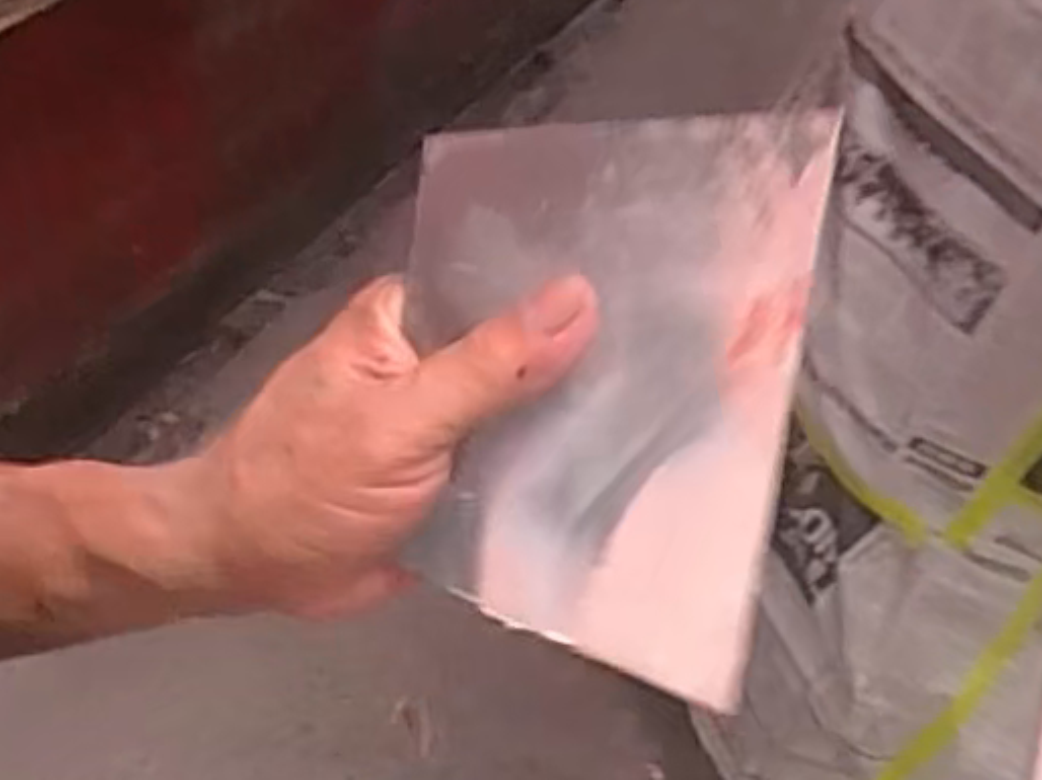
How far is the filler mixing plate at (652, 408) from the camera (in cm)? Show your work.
Endpoints: (827, 106), (720, 710)
True size: about 15.2 cm
Size in pixels = sqrt((827 - 720)^2 + (710 - 106)^2) = 613 px
Focal length: about 1240 px
Distance = focal length * true size / size in pixels = 1240 * 15.2 / 613 = 30.7 cm
